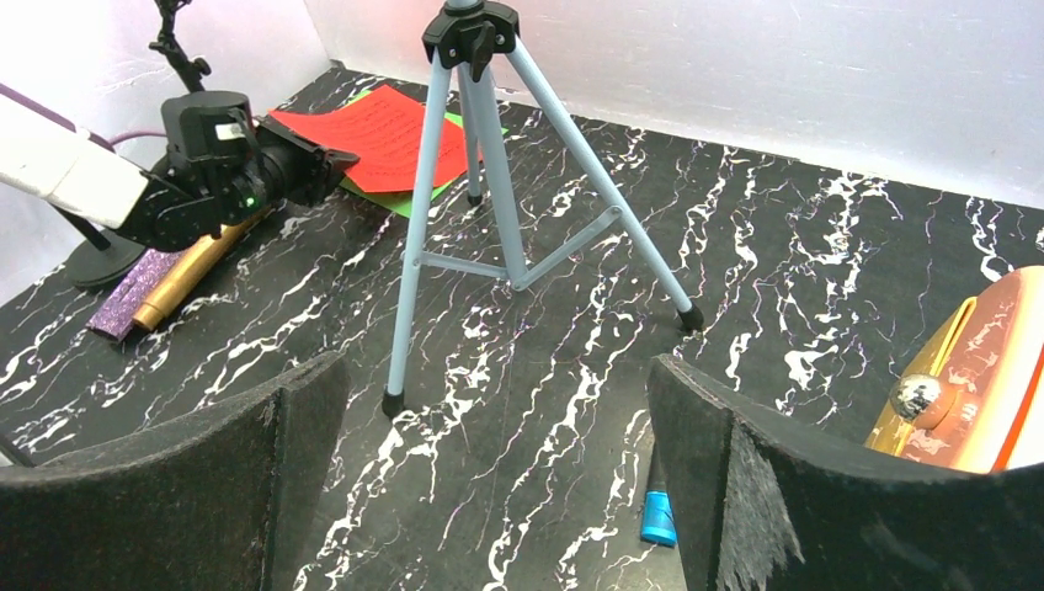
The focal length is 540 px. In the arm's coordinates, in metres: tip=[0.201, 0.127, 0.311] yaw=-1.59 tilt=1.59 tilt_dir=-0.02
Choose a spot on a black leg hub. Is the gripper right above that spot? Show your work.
Black leg hub: pixel (473, 33)
Spot straight below the gripper: below the picture
Error right in the picture ~ -0.022 m
Error up in the picture ~ 0.252 m
Picture right, in the arm's axes = (cos(yaw), sin(yaw)) = (cos(-1.59), sin(-1.59)) = (-0.019, -1.000)
Picture up, in the arm's axes = (-sin(yaw), cos(yaw)) = (1.000, -0.019)
Move = error right * picture right + error up * picture up = -0.022 * (-0.019, -1.000) + 0.252 * (1.000, -0.019) = (0.252, 0.017) m
Target = tip + move = (0.201, 0.127) + (0.252, 0.017) = (0.453, 0.144) m
Distance to move = sqrt(0.252**2 + 0.017**2) = 0.253 m
Lined up (within 0.02 m)? 0.253 >= 0.02, so no
